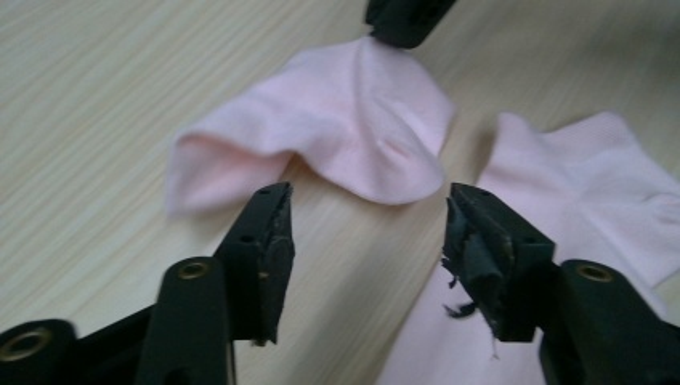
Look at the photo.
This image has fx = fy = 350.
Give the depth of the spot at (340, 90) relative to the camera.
166 mm.
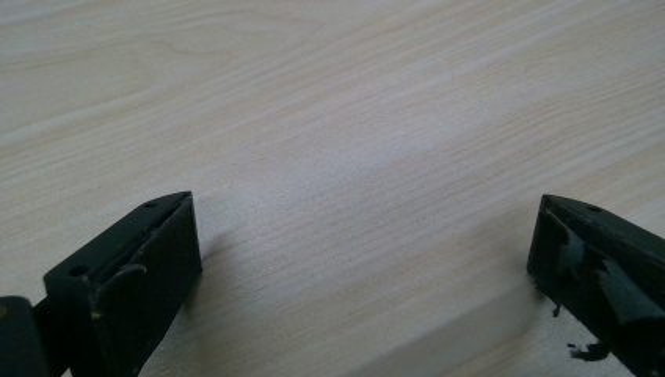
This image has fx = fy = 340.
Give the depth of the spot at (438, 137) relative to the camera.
115 mm.
